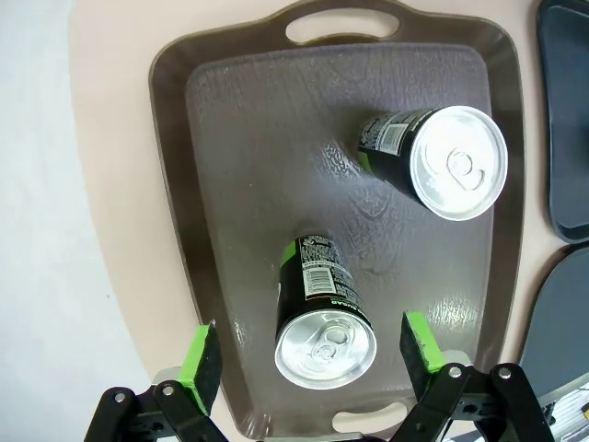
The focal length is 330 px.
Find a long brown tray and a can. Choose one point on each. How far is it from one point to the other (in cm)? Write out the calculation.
Long brown tray: at (287, 410), depth ≈ 33.4 cm
Can: at (326, 341), depth ≈ 16.1 cm
Offset across the image ≈ 14.1 cm
Depth offset = 33.4 - 16.1 = 17.3 cm
Total distance = sqrt(offset across the image^2 + depth offset^2) = sqrt(14.1^2 + 17.3^2) = 22.3 cm
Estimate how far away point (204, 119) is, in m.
0.23
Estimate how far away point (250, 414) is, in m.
0.33
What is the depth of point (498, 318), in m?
0.29
